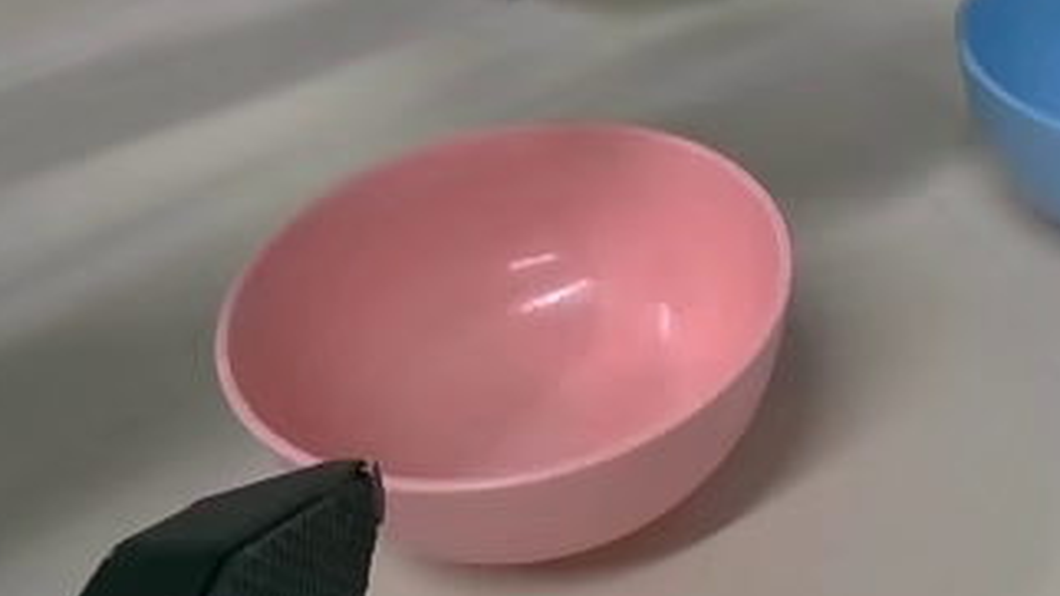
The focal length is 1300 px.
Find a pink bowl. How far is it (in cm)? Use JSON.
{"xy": [525, 321], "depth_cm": 35.3}
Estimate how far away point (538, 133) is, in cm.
33.4
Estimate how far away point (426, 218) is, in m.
0.34
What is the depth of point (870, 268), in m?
0.37
